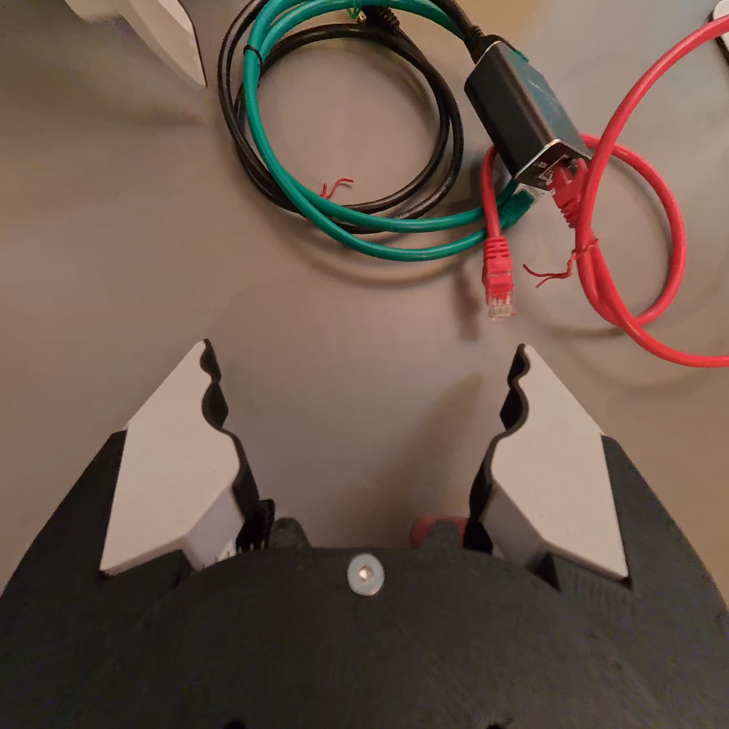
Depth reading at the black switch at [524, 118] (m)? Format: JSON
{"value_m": 0.133}

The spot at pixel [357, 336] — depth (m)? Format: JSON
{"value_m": 0.156}

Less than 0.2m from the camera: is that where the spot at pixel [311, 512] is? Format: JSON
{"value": true}

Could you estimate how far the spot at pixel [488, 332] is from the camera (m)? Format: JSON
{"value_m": 0.167}

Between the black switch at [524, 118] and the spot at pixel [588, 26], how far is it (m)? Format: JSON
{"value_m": 0.203}

